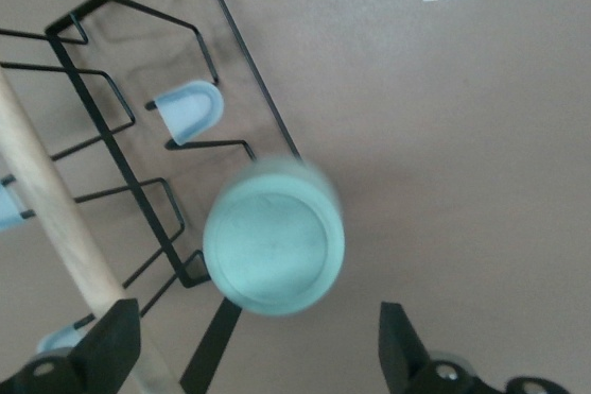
Along the direction of approach, how far does the light blue cup near <274, 229> lie ahead of the tips, in m?
0.039 m
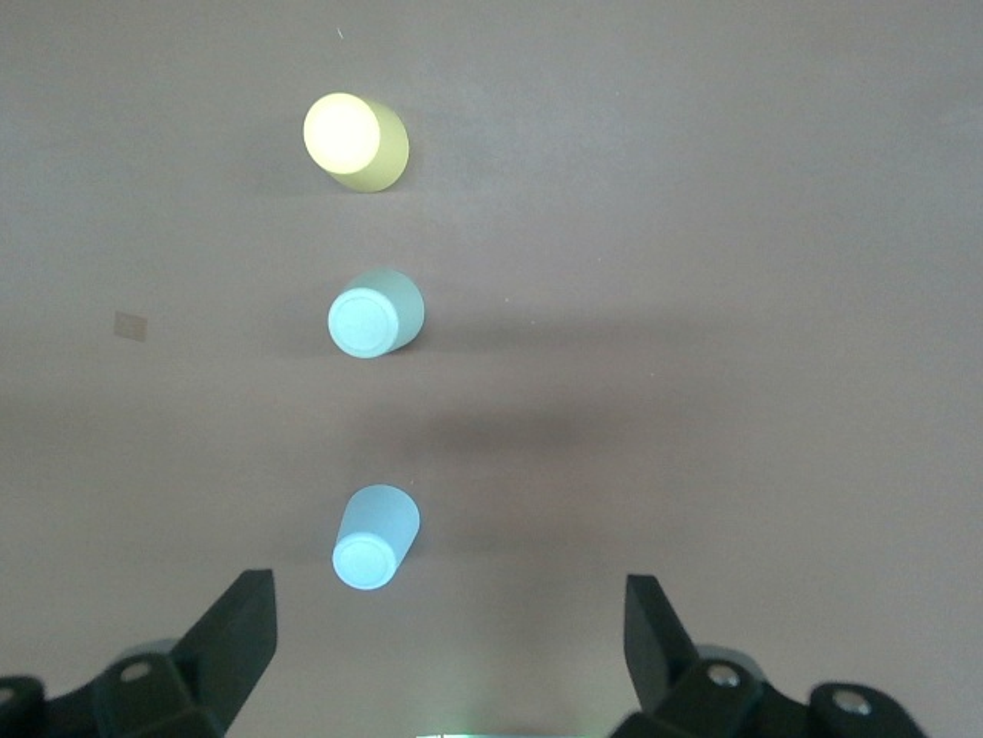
Along the direction of approach, how far does the light blue cup near <380, 521> lie ahead of the tips, in m?
0.357 m
